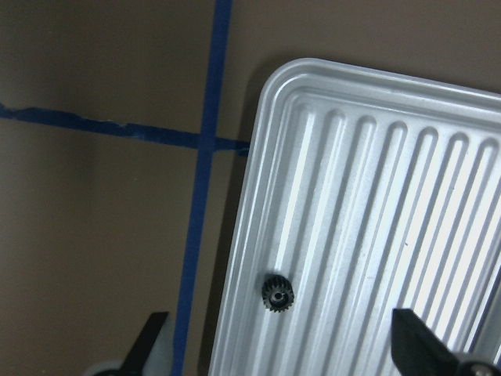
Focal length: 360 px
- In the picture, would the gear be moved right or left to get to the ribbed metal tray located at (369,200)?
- Right.
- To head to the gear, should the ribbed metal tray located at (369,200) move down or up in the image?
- Down.
